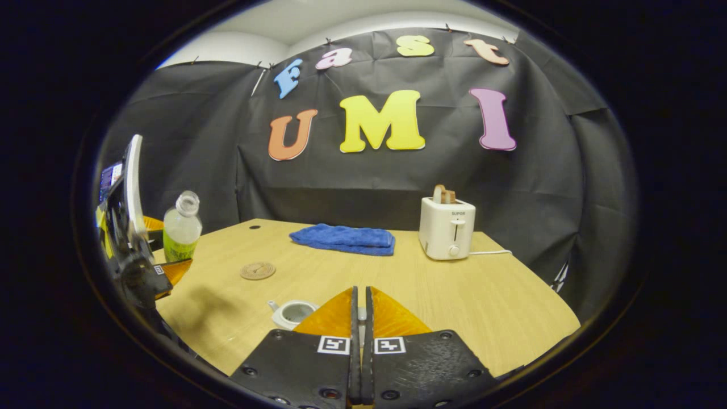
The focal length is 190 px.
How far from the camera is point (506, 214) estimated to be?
0.54 metres

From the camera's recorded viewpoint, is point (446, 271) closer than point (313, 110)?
Yes

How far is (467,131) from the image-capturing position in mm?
525

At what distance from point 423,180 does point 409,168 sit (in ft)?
0.24

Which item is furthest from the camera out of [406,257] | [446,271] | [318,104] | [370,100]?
[318,104]

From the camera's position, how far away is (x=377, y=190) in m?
0.70

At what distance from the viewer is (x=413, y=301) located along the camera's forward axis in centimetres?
28.3

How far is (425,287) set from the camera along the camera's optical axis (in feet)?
1.06

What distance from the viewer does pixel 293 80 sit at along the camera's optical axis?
78.0 centimetres

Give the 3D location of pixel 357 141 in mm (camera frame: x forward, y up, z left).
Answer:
(704, 323, 34)

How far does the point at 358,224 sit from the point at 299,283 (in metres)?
0.45

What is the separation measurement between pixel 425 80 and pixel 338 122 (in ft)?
1.49

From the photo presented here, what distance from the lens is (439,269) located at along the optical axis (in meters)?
0.40

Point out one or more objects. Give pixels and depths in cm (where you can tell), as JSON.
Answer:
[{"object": "white toaster", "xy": [447, 226], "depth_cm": 41.5}, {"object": "wooden table", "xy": [482, 295], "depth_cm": 26.1}, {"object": "monitor", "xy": [110, 178]}, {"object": "bottle", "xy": [182, 226]}, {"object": "folded blue cloth", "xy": [343, 239], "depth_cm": 56.3}]

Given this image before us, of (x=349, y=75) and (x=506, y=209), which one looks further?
(x=349, y=75)

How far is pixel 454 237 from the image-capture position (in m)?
0.41

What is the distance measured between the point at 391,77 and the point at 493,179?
25.95 inches

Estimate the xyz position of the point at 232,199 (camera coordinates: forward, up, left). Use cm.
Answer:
(93.1, 7.1, 85.9)
